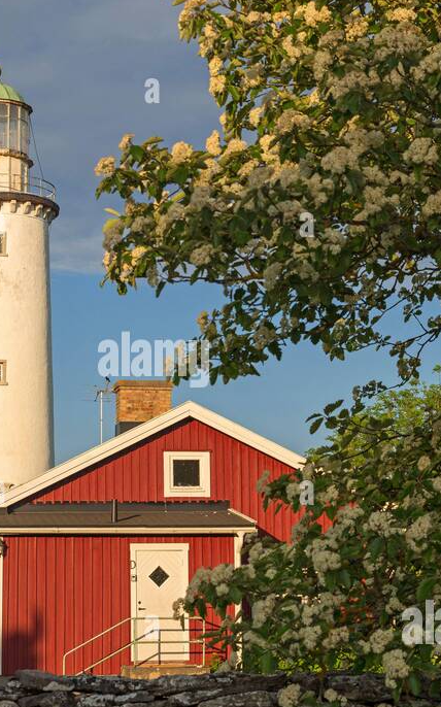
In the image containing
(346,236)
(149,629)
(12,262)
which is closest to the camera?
(346,236)

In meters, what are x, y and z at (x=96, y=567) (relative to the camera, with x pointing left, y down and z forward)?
(2.80, 4.82, 27.28)

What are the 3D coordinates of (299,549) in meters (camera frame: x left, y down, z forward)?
(-0.49, 1.22, 7.55)

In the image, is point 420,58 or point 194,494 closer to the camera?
point 420,58

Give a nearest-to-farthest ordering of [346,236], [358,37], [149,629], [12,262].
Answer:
[346,236]
[358,37]
[149,629]
[12,262]

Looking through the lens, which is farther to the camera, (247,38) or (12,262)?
(12,262)

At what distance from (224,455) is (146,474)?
197cm

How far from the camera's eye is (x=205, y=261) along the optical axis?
23.7ft

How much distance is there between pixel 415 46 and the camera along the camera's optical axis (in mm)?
6966

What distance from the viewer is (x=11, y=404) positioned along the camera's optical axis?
123 feet

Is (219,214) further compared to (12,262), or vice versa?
(12,262)

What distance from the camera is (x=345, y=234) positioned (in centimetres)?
711

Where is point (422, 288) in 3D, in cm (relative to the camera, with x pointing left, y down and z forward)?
(-129, -42, 794)

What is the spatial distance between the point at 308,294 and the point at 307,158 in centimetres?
77

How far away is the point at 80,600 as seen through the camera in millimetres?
27132

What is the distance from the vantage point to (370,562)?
23.9 ft

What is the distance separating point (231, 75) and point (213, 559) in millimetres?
19016

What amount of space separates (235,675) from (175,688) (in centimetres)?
39

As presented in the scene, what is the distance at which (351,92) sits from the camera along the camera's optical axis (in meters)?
6.85

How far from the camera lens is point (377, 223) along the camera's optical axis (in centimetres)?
693

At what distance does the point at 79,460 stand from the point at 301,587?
21048mm

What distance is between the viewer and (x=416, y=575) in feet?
24.7

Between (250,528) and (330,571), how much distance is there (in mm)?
20535
